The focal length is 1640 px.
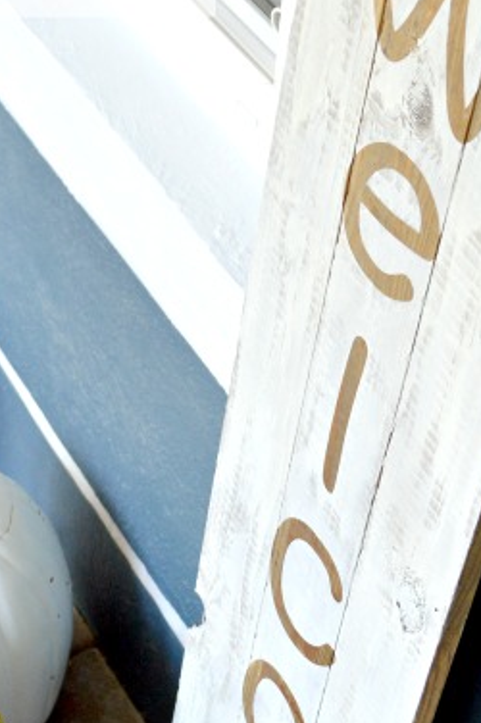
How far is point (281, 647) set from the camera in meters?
1.86

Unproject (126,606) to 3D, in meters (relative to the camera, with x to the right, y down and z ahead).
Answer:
(-0.19, 0.41, 2.69)

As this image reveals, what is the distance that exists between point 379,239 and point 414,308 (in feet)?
0.25

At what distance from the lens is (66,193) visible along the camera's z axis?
2.47 m

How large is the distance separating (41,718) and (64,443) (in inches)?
18.1

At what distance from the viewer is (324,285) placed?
1618 mm

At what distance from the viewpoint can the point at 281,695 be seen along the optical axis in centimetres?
188

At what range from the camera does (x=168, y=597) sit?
253 centimetres

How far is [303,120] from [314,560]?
1.56ft

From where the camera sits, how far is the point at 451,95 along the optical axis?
1390 mm

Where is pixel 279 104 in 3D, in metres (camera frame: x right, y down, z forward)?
(0.04, -0.25, 1.61)

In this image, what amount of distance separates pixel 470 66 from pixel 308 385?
1.41ft

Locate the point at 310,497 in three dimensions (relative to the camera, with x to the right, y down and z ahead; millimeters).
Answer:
(74, 143, 1727)

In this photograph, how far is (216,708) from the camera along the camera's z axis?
2.05 meters

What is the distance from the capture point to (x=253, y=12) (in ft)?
6.51

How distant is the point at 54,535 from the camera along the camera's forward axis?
2.55 m
